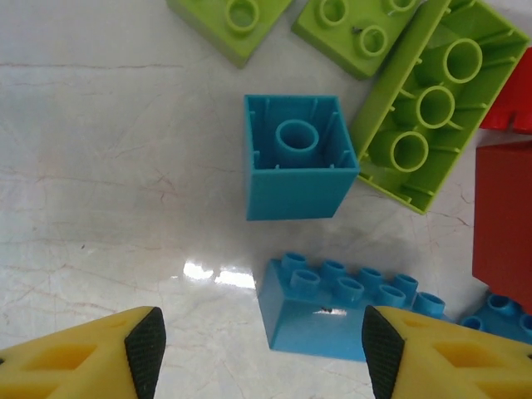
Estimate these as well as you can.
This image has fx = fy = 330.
If a scanner moves across this frame left to right, which of the red block @ 503,191 or the square green brick @ 235,25 gets scanned earlier?
the square green brick
Suppose the square green brick @ 235,25 got nudged directly toward the long green brick @ 459,51. Would it move to the left or right in the image?
right
Reading the photo as a north-up map, which of the red block @ 503,191 or the square green brick @ 235,25 would you reach first when walking in from its southern edge?
the red block
A puck slides from the red block @ 503,191 horizontally toward the right border of the image. Will it go over the image's central vertical line?
no
If a hand at the photo's centre retreats from the long green brick @ 459,51, does it go left or right?
left
